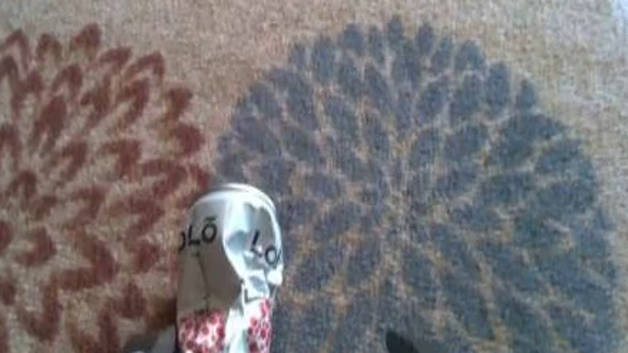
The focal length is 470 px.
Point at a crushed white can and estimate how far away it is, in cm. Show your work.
Position in the image: (231, 253)
Opposite edges: (178, 286), (277, 289)
Size in the image = sqrt((277 - 178)^2 + (289 - 286)^2) = 99 px
Real size: about 5.2 cm
Distance = focal length * real size / size in the image = 470 * 5.2 / 99 = 24.7 cm
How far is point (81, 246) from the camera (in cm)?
30.1
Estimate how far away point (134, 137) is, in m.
0.337
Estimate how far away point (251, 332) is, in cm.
23.5
